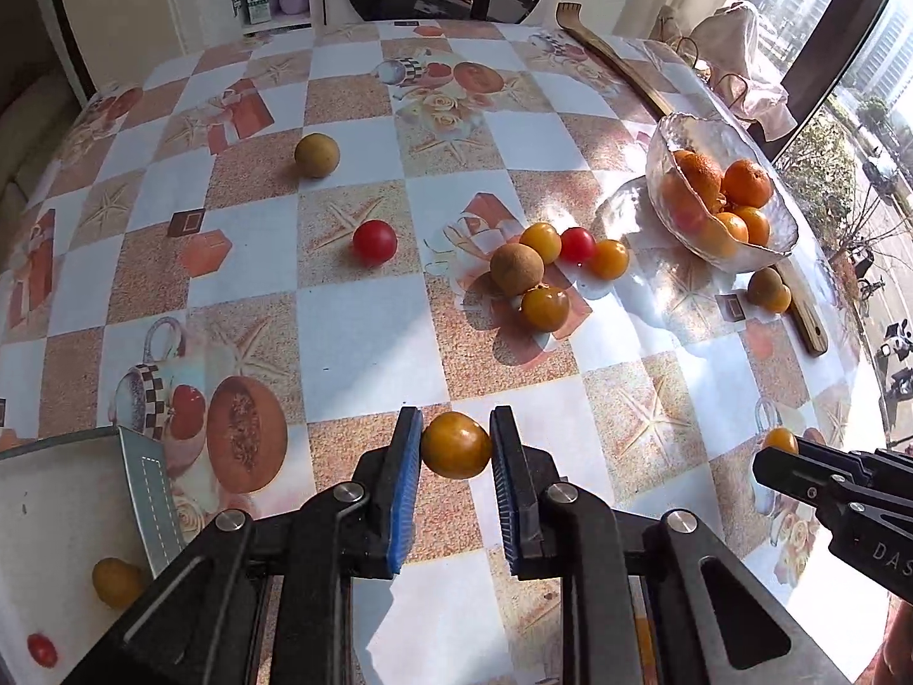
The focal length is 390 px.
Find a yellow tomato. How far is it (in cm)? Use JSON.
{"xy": [456, 444], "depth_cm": 11.0}
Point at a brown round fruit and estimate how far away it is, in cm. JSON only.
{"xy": [316, 156], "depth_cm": 20.0}
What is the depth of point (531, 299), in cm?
17.8
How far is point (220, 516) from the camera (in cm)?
6.6
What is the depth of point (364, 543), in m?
0.069
